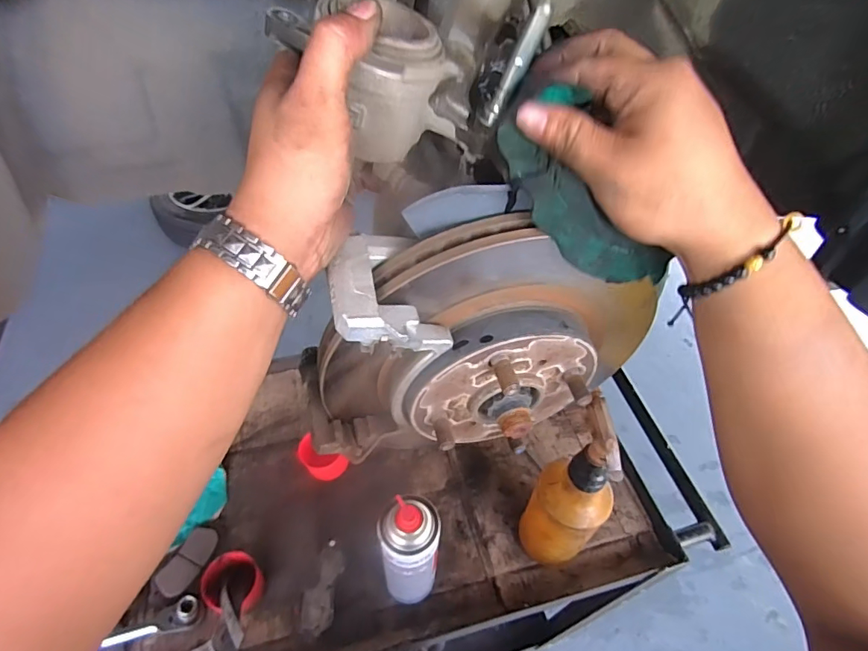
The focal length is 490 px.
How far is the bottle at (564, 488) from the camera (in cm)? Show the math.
Opposite edges: (612, 425), (526, 554)
True size ≈ 18.3 cm
Size in pixels = √((612 − 526)² + (554 − 425)²) = 155 px
Depth = focal length × true size ÷ size in pixels = 490 × 18.3 ÷ 155 = 57.9 cm
